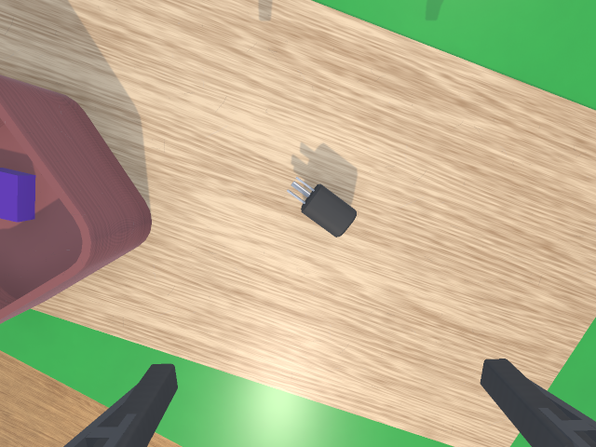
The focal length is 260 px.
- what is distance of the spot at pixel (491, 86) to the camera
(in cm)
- roughly 22 cm
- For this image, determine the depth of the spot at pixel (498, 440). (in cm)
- roughly 29 cm
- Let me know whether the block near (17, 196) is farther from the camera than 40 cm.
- no
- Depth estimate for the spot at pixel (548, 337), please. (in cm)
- roughly 26 cm
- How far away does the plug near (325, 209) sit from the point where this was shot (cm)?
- roughly 20 cm
